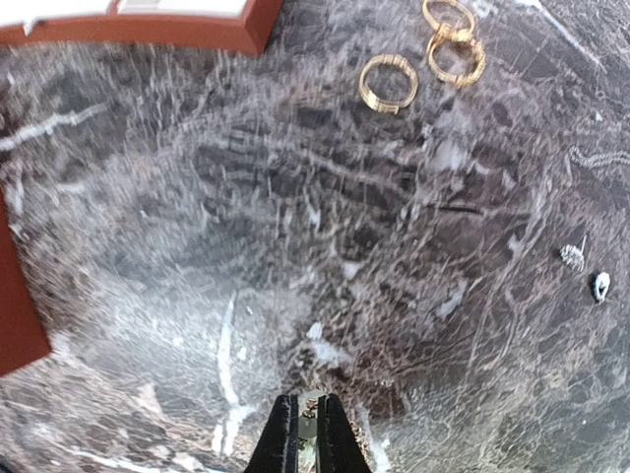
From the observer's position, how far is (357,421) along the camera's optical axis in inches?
4.44

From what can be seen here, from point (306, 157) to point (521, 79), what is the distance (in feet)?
0.295

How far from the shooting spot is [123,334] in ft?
0.396

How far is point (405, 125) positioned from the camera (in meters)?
0.108

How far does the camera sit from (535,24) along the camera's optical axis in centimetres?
10.0

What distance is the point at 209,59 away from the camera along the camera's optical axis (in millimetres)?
113

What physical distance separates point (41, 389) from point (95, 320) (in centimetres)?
6.8

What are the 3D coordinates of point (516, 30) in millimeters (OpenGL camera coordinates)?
(86, 84, -101)

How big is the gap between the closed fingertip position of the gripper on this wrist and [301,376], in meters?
0.021

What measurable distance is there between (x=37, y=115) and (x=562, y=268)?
0.242 metres

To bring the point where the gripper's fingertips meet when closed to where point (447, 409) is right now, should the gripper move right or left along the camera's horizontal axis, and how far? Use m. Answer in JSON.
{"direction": "right", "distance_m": 0.054}

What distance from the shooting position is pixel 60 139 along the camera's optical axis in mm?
121

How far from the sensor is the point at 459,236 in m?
0.107

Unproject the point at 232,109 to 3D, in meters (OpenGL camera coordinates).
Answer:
(-0.026, 0.045, -0.113)

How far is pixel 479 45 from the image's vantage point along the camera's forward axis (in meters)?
0.101

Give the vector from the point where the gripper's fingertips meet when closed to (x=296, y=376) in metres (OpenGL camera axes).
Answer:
(-0.004, 0.002, -0.021)

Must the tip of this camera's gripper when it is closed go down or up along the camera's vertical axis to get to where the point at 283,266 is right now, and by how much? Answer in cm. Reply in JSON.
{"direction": "up", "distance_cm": 4.2}

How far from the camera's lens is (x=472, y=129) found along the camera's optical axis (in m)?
0.105

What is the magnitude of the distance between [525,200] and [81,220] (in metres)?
0.175

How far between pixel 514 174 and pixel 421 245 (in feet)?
0.145

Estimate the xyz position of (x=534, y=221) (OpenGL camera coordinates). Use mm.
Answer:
(83, 6, -104)

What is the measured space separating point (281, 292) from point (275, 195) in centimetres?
3.3
